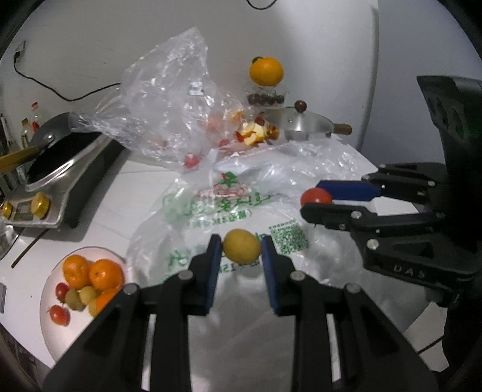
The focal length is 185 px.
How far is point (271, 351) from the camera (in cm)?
12.3
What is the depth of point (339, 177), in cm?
21.3
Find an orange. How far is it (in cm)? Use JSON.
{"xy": [266, 72], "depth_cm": 41.5}
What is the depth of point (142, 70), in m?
0.219
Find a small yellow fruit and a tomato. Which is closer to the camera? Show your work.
Small yellow fruit: pixel (242, 250), depth: about 11.6 cm
Tomato: pixel (315, 197), depth: about 14.4 cm
Comparison: 11.6 < 14.4
Closer: small yellow fruit
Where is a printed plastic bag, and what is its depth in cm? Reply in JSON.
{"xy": [223, 202], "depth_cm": 26.3}
